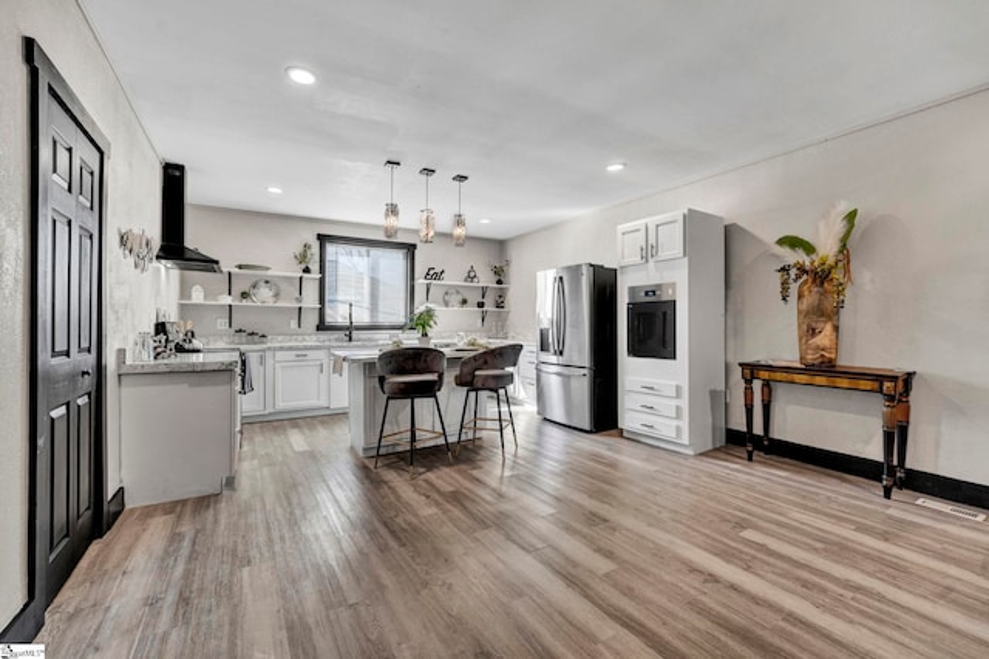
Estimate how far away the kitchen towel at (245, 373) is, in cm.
409.8
